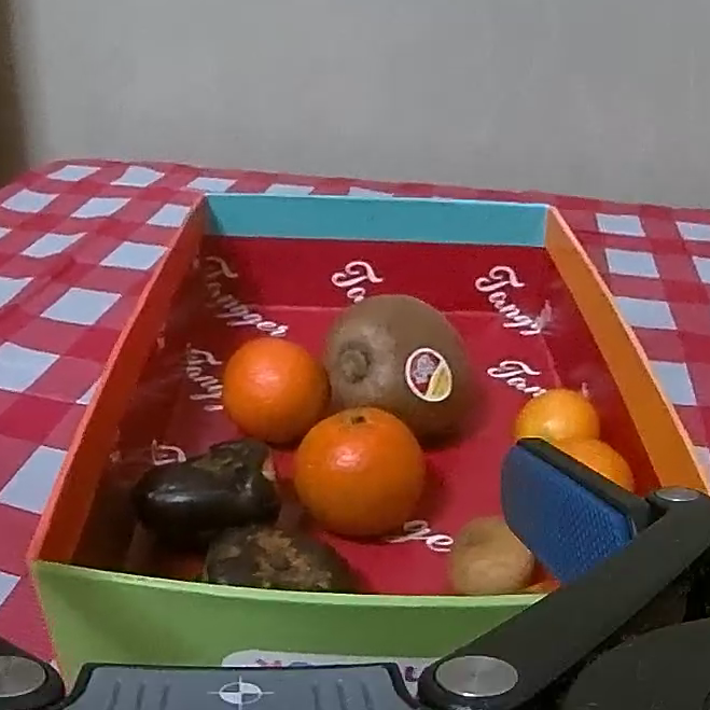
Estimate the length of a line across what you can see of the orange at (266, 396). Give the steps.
True size: about 3.6 cm
Edges: (236, 427), (309, 354)
Size in pixels = sqrt((309 - 236)^2 + (427 - 354)^2) = 103 px
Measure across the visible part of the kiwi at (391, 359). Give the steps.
True size: about 5.5 cm
Edges: (328, 336), (474, 390)
Size in pixels = sqrt((474 - 328)^2 + (390 - 336)^2) = 156 px
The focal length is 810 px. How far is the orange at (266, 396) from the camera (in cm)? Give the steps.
Distance from the camera = focal length * true size / size in pixels = 810 * 3.6 / 103 = 28.3 cm
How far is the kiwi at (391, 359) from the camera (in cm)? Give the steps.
Distance from the camera = focal length * true size / size in pixels = 810 * 5.5 / 156 = 28.6 cm
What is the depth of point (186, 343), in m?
0.330
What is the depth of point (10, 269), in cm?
43.3
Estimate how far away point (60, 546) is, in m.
0.176
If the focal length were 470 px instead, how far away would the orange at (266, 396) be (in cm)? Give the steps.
Distance from the camera = focal length * true size / size in pixels = 470 * 3.6 / 103 = 16.4 cm
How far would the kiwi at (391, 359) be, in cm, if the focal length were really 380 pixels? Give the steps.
Distance from the camera = focal length * true size / size in pixels = 380 * 5.5 / 156 = 13.4 cm
